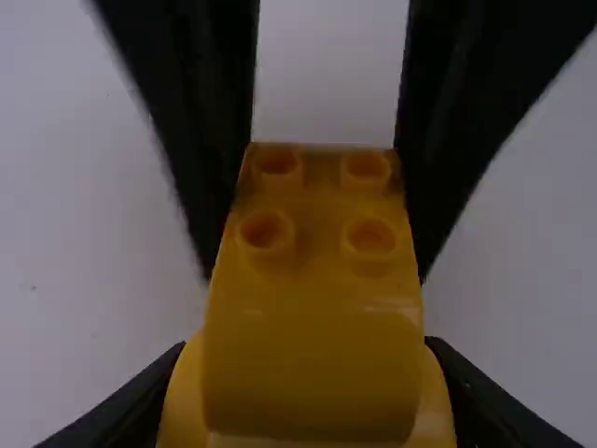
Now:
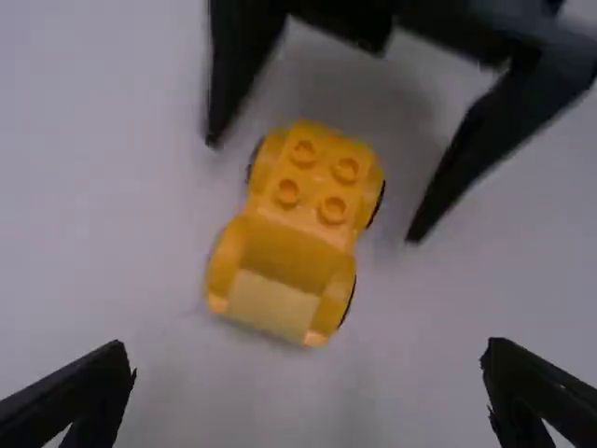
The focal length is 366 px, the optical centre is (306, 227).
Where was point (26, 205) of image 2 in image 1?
out of view
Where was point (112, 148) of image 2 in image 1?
[52, 277]
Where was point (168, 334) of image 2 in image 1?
out of view
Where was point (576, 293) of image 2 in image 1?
out of view
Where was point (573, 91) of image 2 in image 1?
moved
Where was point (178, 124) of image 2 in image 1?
[142, 225]
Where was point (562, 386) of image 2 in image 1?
on the gripper
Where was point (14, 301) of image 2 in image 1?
out of view
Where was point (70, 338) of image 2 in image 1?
out of view
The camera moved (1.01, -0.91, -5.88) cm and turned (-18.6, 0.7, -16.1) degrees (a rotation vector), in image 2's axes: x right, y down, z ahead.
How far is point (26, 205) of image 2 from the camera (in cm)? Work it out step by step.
Match in image 1: out of view, so can't triangulate
Depth by eye: about 16.3 cm
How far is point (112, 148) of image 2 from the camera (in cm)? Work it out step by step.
Match in image 1: (52, 277)
Lens distortion: small
Corrected for the turn = (52, 277) rotated by (18.6, -0.7, 16.1) degrees = (48, 81)
Disparity in y = 81 - 148 = -67 px
Pixels from centre = 81 - 227 = -146 px
Depth = (focal length * move down - pixels from centre * move ahead) / disparity = (366 * (-0.91) - (-146) * (-5.88)) / (-67) = (-333.06 - 858.48) / (-67) = -1191.54 / (-67) = 17.8 cm
